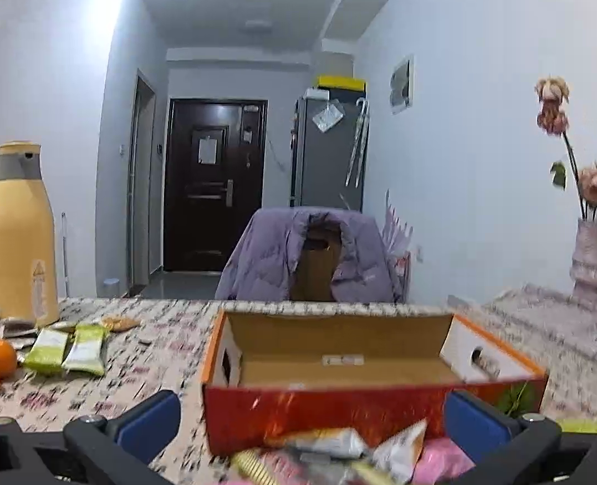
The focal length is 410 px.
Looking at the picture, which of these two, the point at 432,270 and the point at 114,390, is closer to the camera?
the point at 114,390

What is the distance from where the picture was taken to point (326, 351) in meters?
0.540

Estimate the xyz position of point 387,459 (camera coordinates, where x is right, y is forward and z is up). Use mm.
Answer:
(63, 260, -152)

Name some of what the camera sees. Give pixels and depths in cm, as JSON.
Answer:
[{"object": "counter", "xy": [40, 411], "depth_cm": 34.4}, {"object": "open cardboard box", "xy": [361, 366], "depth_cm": 52.9}]

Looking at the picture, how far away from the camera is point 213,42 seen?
14.012 feet

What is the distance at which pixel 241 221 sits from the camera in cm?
495.8

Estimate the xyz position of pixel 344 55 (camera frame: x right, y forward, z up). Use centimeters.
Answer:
(43.2, 378.1, 185.1)

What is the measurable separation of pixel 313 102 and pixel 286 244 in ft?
7.074

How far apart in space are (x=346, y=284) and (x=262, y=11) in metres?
3.202

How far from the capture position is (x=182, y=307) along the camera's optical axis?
30.12 inches

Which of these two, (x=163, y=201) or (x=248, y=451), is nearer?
(x=248, y=451)

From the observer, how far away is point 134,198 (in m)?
3.819

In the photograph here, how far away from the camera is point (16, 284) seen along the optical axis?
0.552 meters

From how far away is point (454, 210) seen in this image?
1795 mm

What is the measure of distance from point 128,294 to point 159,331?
317.1 centimetres

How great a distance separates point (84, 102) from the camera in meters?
2.525

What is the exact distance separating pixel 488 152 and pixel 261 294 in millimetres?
1048

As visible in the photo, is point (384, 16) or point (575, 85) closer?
point (575, 85)
